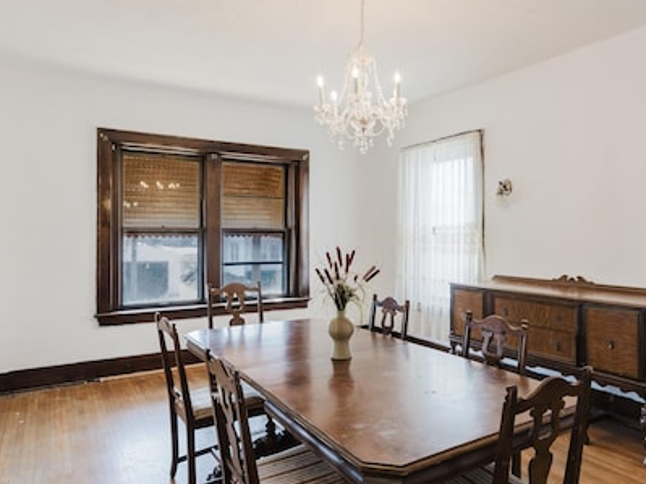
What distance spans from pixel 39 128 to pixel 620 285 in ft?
16.2

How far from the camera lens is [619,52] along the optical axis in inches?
139

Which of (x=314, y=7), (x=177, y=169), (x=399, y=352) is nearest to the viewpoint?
(x=399, y=352)

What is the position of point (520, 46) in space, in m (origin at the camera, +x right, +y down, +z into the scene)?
(1.51, -1.49, 3.79)

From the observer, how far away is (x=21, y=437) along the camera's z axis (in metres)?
3.49

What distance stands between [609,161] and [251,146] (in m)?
3.48

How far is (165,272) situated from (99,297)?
0.69m

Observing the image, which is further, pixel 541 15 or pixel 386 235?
pixel 386 235

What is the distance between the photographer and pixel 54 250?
15.3 ft

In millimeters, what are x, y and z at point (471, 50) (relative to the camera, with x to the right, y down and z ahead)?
(1175, -1494, 3910)

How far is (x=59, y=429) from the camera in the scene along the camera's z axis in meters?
3.62

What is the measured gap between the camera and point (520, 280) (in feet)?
13.8

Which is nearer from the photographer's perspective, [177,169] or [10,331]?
[10,331]

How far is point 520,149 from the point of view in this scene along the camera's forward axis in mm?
4300

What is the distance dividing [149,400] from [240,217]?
85.6 inches

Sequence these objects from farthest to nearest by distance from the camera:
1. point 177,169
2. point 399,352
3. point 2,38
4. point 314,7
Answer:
point 177,169 → point 2,38 → point 314,7 → point 399,352

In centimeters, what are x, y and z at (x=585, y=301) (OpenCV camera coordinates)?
(172, 39, 317)

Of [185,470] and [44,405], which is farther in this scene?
[44,405]

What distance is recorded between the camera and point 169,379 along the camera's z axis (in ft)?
9.20

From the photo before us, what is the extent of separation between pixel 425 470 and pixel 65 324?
422 centimetres

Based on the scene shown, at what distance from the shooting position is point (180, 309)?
5148mm

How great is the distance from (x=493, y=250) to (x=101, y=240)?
3632 millimetres

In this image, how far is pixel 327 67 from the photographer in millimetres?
4310
